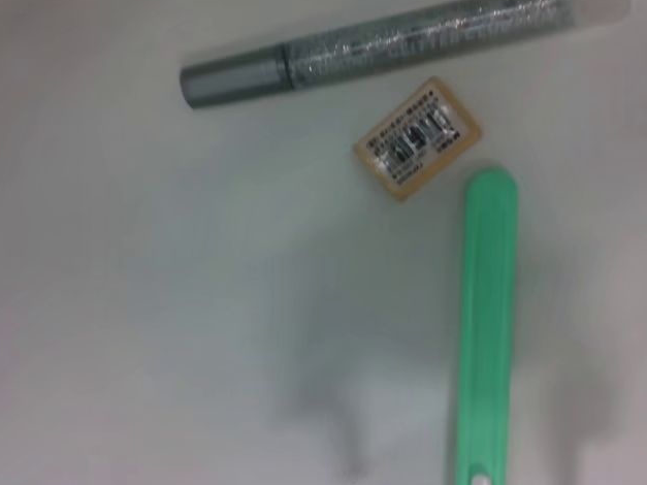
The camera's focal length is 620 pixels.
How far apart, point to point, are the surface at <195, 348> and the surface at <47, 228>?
2.4 in
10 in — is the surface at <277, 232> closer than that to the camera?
yes
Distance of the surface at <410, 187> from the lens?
7.1 in
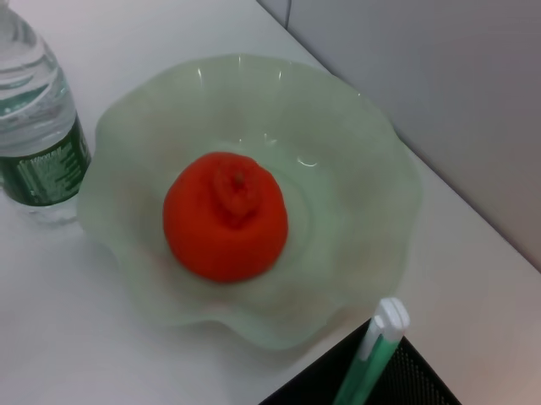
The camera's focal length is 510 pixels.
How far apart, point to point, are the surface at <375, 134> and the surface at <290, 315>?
5.7 in
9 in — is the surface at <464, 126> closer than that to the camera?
no
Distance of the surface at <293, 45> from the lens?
18.8 in
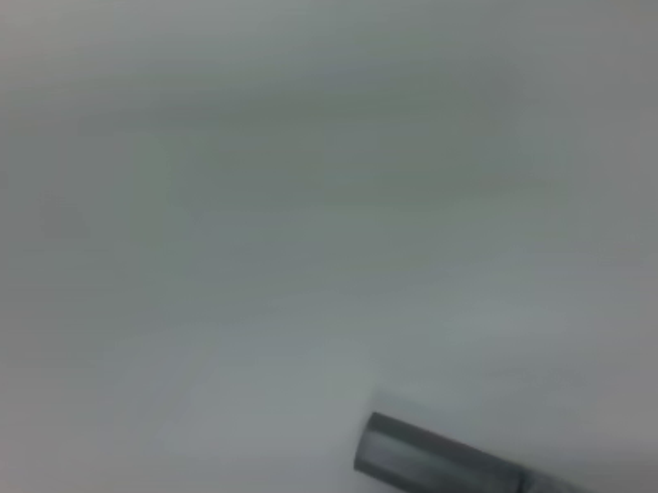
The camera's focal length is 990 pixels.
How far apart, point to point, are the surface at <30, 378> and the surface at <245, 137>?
2.8 in
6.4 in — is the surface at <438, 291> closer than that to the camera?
no
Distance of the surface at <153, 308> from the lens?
8.8 in
